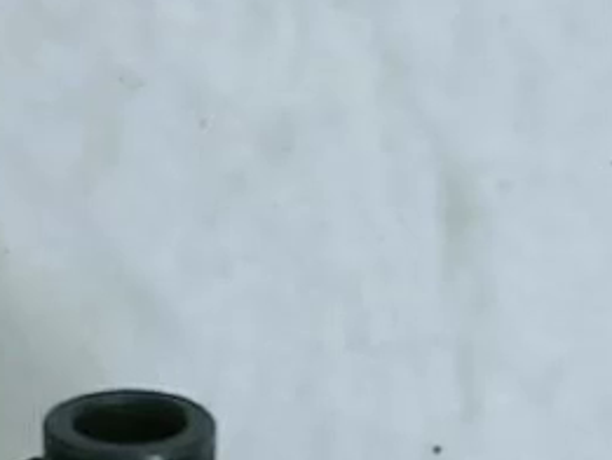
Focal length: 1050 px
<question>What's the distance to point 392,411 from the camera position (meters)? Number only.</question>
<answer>0.150</answer>
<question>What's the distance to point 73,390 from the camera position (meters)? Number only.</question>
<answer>0.143</answer>
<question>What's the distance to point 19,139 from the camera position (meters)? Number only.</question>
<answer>0.144</answer>
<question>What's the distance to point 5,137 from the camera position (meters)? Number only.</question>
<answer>0.144</answer>
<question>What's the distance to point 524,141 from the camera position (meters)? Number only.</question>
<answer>0.155</answer>
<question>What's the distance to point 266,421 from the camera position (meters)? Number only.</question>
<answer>0.147</answer>
